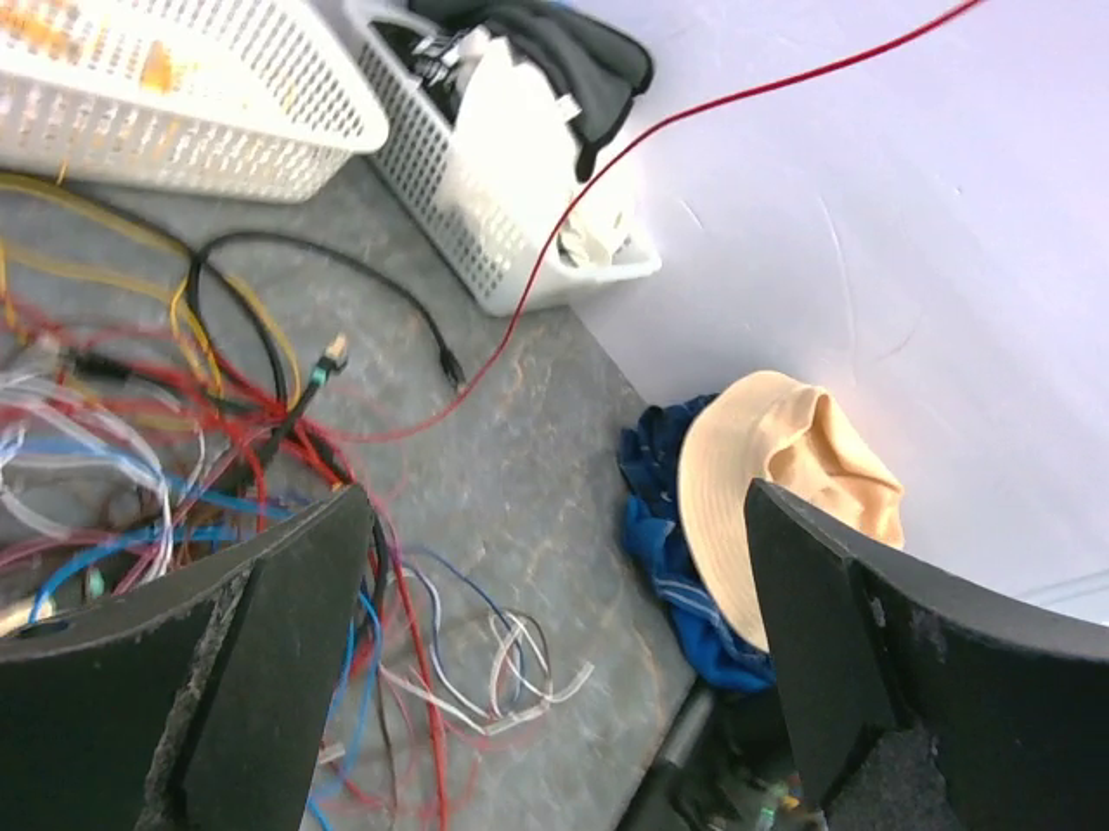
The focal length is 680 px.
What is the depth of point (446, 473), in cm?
48.7
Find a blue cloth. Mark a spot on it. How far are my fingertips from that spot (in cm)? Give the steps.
Where the fingertips would meet: pixel (556, 503), depth: about 14.9 cm
Blue cloth: pixel (652, 537), depth: about 54.9 cm
Ahead = object depth - fingertip depth = 54.9 - 14.9 = 40.0 cm
Right of the fingertips: about 7.3 cm
Down from the fingertips: about 7.8 cm
Distance = sqrt(ahead^2 + right^2 + down^2) = sqrt(40.0^2 + 7.3^2 + 7.8^2) = 41.4 cm
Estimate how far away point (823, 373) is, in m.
0.723
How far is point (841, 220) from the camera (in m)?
0.685
